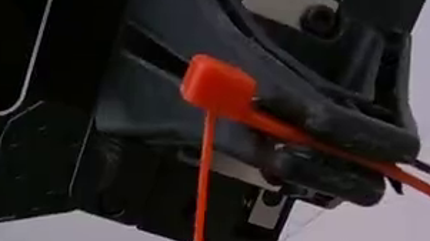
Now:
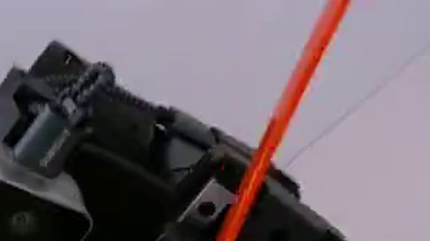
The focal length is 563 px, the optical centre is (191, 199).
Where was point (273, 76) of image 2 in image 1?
hidden
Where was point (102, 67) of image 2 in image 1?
moved
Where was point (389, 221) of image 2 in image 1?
out of view
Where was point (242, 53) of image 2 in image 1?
hidden
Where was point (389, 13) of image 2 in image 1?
hidden
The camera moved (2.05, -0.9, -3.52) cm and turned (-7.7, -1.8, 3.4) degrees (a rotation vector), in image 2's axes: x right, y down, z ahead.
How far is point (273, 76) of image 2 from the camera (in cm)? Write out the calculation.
Same point in image 1: hidden, so can't triangulate
Depth by eye ≈ 78.1 cm
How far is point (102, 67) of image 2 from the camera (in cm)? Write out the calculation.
Same point in image 1: it moved, so can't triangulate
Depth by eye ≈ 16.8 cm
